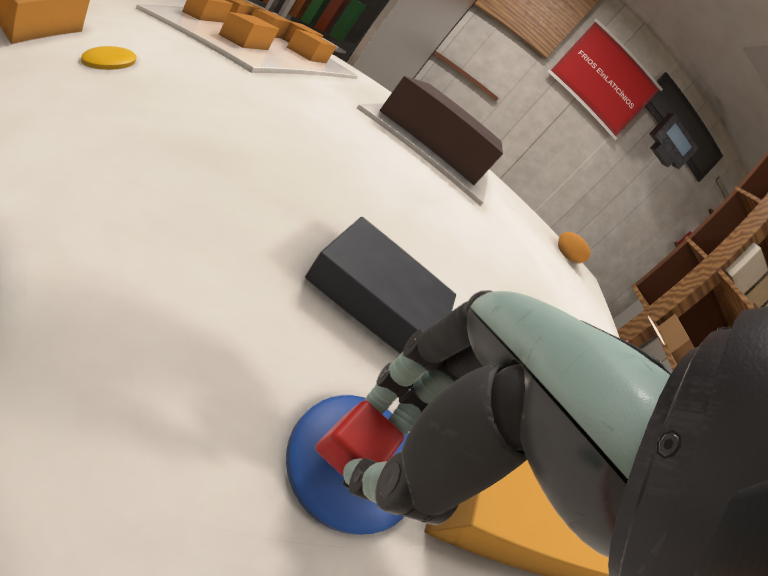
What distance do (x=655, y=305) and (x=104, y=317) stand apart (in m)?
1.756

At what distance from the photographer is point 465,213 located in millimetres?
641

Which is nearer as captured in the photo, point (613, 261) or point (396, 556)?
point (396, 556)

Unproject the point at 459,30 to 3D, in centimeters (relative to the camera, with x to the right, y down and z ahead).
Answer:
(86.2, -293.9, 289.6)

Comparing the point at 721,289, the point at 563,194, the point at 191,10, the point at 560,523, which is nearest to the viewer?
the point at 560,523

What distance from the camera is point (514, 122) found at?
3284 mm

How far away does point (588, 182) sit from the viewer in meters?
3.308

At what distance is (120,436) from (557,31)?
4181mm

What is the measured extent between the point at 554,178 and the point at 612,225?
998 millimetres

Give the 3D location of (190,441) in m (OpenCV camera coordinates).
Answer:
(-0.111, 0.088, 0.152)

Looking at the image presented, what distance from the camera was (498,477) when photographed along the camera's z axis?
71mm

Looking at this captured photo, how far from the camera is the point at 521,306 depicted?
0.092 metres

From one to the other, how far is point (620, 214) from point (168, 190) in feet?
14.734

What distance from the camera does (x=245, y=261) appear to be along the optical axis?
0.257 metres

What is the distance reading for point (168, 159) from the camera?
27.0 cm

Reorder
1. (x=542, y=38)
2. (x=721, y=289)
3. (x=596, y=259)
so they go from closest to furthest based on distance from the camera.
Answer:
(x=721, y=289)
(x=542, y=38)
(x=596, y=259)

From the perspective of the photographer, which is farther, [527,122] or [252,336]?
[527,122]

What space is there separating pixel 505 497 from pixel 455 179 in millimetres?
675

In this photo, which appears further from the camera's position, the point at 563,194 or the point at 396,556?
the point at 563,194

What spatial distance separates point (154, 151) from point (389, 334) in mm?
304

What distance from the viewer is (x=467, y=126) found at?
2.256 ft

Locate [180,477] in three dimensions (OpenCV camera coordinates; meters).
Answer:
(-0.111, 0.104, 0.136)

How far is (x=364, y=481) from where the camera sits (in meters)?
0.110
